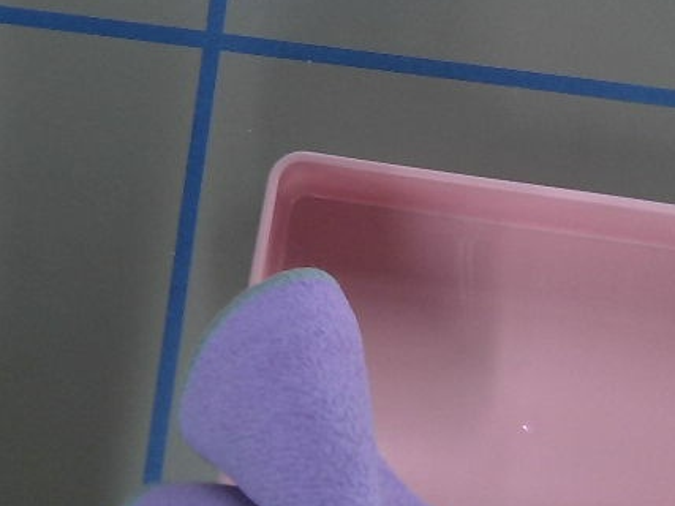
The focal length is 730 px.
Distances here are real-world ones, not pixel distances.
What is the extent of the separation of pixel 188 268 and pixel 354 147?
116mm

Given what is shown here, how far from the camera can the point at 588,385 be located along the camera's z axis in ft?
1.387

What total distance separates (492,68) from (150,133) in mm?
199

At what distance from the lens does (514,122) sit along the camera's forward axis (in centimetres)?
42.2

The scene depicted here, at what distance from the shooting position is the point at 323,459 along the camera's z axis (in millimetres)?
202

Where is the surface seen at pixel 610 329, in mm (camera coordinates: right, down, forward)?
(154, 43, 424)

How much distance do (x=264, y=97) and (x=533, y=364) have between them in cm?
21.4

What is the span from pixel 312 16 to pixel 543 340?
226 millimetres

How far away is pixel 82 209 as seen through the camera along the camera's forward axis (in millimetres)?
404

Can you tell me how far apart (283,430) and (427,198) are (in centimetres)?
19.3

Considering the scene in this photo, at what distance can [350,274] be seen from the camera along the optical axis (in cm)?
41.2

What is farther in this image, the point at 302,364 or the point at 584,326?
the point at 584,326

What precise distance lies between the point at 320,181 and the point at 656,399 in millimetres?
232

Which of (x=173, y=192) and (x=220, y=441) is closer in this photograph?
(x=220, y=441)

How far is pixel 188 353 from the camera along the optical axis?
406 millimetres

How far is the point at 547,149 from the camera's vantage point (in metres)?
0.423

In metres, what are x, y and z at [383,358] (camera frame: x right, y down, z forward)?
(0.025, 0.059, 0.414)

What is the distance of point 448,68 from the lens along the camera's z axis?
0.419 meters

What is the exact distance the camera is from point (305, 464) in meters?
0.203

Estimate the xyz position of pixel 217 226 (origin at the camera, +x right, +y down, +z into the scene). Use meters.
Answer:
(-0.068, -0.015, 0.410)

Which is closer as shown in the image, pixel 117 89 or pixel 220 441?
pixel 220 441
